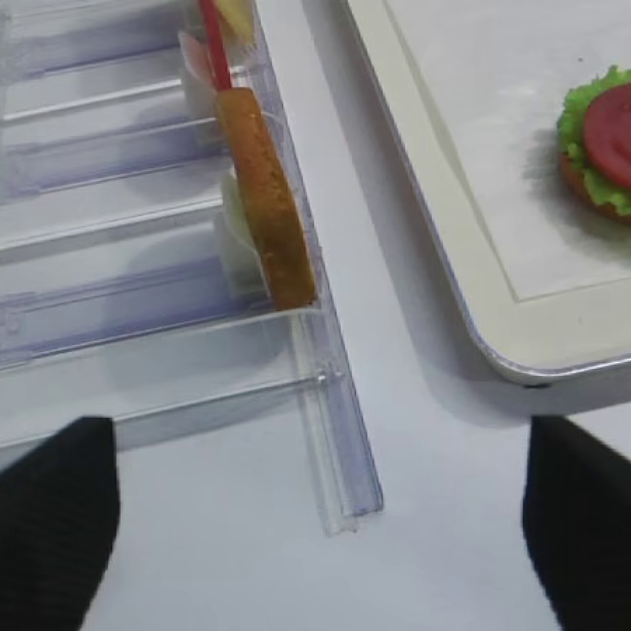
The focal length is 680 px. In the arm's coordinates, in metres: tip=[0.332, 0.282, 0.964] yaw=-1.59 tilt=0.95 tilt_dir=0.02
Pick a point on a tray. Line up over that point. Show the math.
Tray: at (544, 340)
Where the gripper would land: (346, 615)
Gap right in the picture ≈ 0.094 m
Gap up in the picture ≈ 0.114 m
Picture right, in the arm's axes = (cos(yaw), sin(yaw)) = (cos(-1.59), sin(-1.59)) = (-0.019, -1.000)
Picture up, in the arm's axes = (-sin(yaw), cos(yaw)) = (1.000, -0.019)
Move = gap right * picture right + gap up * picture up = 0.094 * (-0.019, -1.000) + 0.114 * (1.000, -0.019) = (0.112, -0.096) m
Target = tip + move = (0.332, 0.282) + (0.112, -0.096) = (0.444, 0.186) m
Distance to move = sqrt(0.112^2 + (-0.096)^2) = 0.148 m
Lined up before moving (within 0.02 m)? 0.148 >= 0.02, so no
